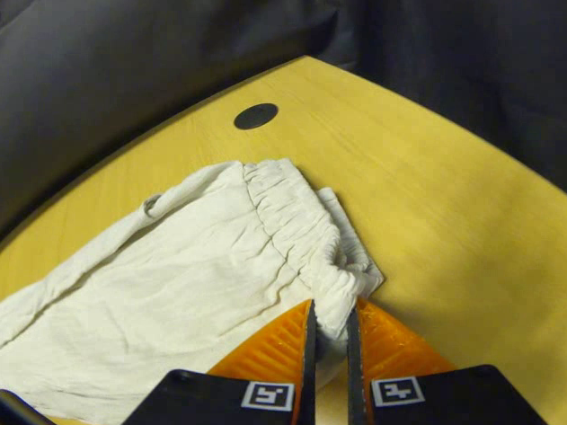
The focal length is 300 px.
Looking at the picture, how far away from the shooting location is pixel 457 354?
11.8 centimetres

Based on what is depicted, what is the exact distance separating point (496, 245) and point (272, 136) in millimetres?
239

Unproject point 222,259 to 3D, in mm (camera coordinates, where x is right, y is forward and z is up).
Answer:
(-42, 190, -36)

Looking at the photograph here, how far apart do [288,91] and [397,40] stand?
302 millimetres

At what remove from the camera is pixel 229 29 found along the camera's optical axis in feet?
1.082

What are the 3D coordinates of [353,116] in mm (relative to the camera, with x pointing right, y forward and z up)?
(72, 278, 114)

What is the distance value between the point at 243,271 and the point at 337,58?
1.521 ft

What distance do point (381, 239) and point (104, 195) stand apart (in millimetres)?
335

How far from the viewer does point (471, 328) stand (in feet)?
0.407

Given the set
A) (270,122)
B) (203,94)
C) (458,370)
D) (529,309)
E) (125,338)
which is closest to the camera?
(458,370)

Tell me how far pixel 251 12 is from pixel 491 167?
0.389 meters

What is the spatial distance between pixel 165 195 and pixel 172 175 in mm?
88

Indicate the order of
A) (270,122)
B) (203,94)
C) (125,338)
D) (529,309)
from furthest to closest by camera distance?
(203,94) > (270,122) > (125,338) > (529,309)

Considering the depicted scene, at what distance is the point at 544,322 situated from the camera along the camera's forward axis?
10.4 cm

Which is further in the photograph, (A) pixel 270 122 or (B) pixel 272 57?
(B) pixel 272 57

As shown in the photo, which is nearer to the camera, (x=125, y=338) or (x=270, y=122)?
(x=125, y=338)

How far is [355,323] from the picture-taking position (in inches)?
4.54

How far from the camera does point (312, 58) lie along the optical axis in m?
0.413

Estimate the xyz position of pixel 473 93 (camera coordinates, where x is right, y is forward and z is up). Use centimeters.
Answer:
(36.0, 41.5, 25.3)

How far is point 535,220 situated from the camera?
145 millimetres

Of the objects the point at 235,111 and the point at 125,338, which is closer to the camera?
the point at 125,338

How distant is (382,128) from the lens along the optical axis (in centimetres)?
25.4

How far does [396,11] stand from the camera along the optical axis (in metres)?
0.386
